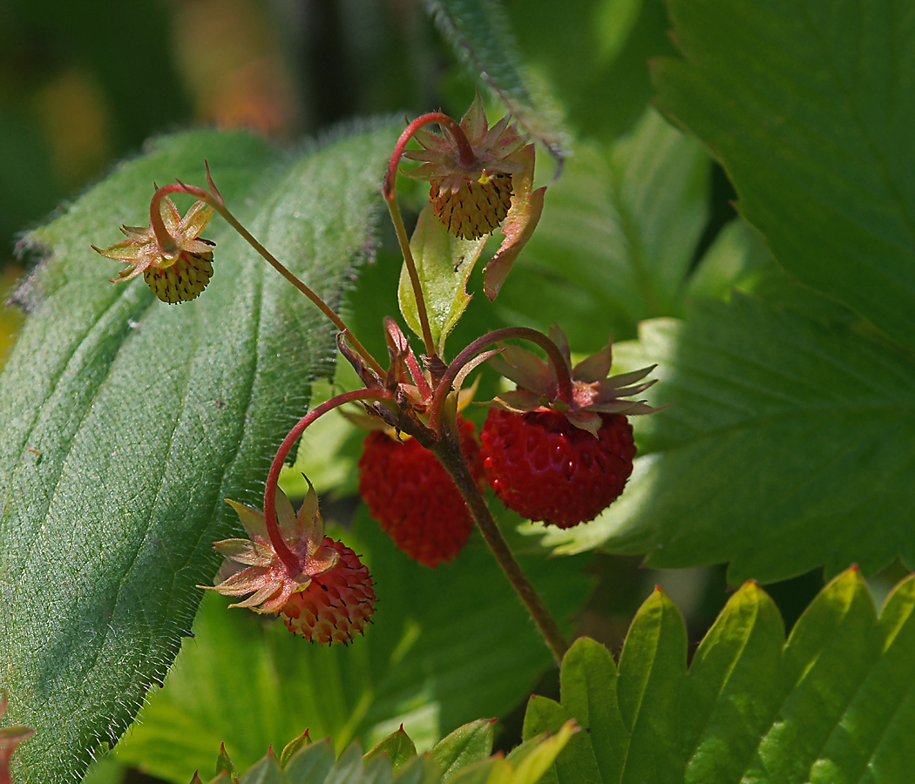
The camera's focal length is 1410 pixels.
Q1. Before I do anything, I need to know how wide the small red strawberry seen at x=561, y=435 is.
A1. 1.3 centimeters

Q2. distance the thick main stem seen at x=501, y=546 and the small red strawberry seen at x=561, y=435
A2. 1.1 centimeters

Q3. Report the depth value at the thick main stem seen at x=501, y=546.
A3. 11.4 centimeters

